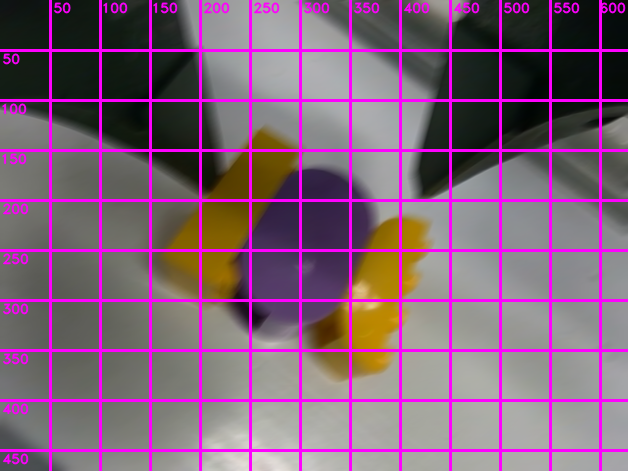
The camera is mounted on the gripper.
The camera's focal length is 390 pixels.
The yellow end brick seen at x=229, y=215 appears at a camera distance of 5.0 inches.
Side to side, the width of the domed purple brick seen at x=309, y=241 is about 1.5 inches.
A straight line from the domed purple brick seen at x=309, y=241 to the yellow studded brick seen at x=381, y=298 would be 1.2 inches long.
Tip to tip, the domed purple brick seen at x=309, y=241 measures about 2.6 inches.
